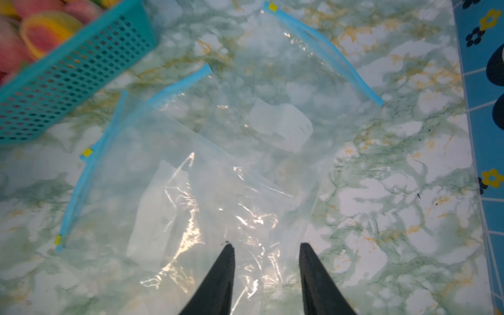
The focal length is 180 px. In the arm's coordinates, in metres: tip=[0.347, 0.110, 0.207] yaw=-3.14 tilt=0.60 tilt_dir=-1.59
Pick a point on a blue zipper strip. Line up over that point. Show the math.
Blue zipper strip: pixel (308, 35)
Where the gripper would land: (260, 204)
Error right in the picture ≈ 0.084 m
Error up in the picture ≈ 0.283 m
Picture right, in the arm's axes = (cos(yaw), sin(yaw)) = (cos(-3.14), sin(-3.14)) = (-1.000, -0.002)
Picture up, in the arm's axes = (-sin(yaw), cos(yaw)) = (0.002, -1.000)
Move = error right × picture right + error up × picture up = 0.084 × (-1.000, -0.002) + 0.283 × (0.002, -1.000) = (-0.083, -0.283) m
Goal = tip + move = (0.347, 0.110) + (-0.083, -0.283) = (0.264, -0.173) m
Length of the move = √((-0.083)² + (-0.283)²) = 0.295 m
Lined up before moving (within 0.02 m)? 0.295 ≥ 0.02, so no
